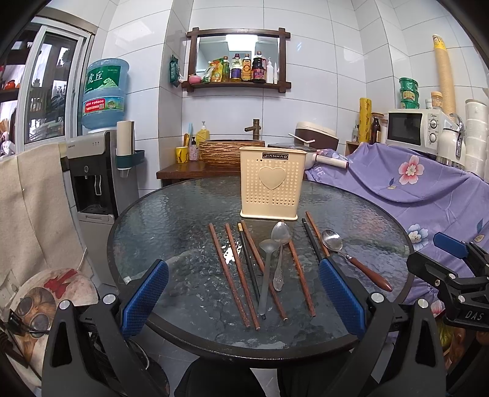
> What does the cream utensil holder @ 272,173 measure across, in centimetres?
Edge to edge, the cream utensil holder @ 272,173 spans 13.0 cm.
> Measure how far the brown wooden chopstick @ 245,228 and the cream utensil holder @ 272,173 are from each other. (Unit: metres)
Measured in 3D, the distance from the brown wooden chopstick @ 245,228 to the cream utensil holder @ 272,173 is 0.127 m.
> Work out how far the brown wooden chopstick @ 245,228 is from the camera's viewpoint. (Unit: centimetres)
The range from the camera to the brown wooden chopstick @ 245,228 is 37.1 cm.
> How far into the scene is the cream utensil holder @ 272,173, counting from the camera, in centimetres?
From where the picture was taken, the cream utensil holder @ 272,173 is about 38.5 cm away.
